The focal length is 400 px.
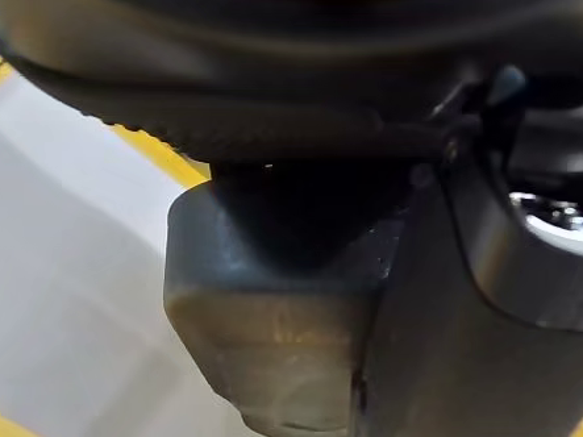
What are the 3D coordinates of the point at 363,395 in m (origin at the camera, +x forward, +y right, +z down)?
(0.089, 0.017, 0.041)

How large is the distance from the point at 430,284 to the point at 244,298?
1.43 inches

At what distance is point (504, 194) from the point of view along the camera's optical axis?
5.8cm

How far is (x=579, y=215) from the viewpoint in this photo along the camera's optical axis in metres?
0.057

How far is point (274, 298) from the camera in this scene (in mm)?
80

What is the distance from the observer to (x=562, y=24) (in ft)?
0.154

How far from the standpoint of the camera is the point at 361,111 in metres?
0.061

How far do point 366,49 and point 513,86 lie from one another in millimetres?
23

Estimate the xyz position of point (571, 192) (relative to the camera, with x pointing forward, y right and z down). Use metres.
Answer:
(0.059, 0.044, -0.004)

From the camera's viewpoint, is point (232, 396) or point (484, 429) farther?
point (232, 396)

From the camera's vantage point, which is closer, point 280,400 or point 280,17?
point 280,17

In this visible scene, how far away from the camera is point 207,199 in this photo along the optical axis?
0.089m

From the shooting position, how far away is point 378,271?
8.0 cm

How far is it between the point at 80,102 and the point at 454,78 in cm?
5.4

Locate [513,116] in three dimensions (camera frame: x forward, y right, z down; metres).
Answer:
(0.058, 0.034, -0.015)

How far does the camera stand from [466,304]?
61 mm

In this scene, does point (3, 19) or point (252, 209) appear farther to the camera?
point (252, 209)

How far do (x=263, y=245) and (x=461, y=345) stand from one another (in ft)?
0.139

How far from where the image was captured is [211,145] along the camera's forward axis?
0.075m

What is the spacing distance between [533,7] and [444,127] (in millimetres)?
20

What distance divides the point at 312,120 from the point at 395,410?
60mm
